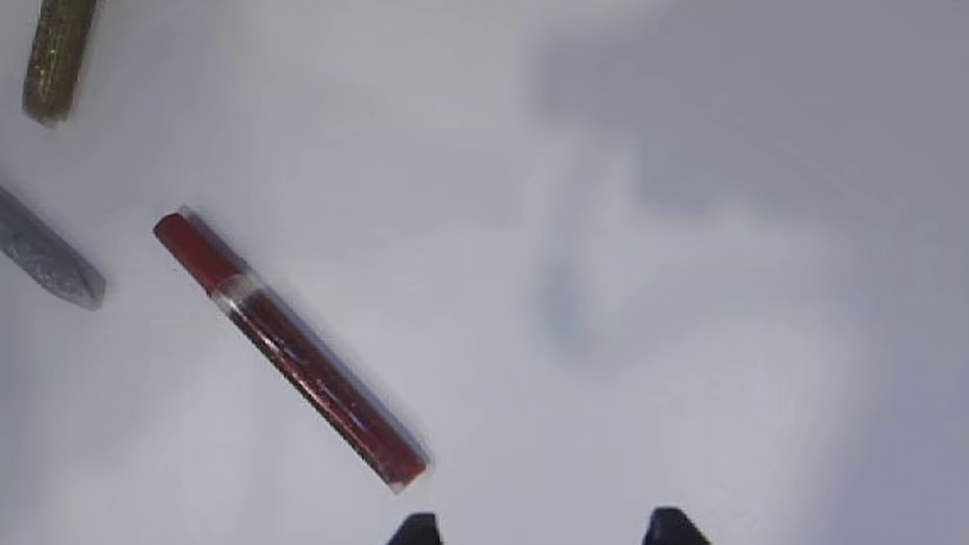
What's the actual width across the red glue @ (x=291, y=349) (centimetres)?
around 1.7 centimetres
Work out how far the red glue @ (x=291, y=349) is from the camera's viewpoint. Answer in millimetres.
around 297 millimetres
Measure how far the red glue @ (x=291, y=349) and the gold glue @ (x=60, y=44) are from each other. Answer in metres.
around 0.139 metres
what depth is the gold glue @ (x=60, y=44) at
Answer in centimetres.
around 30.2 centimetres
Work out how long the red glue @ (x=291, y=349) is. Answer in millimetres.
around 130 millimetres
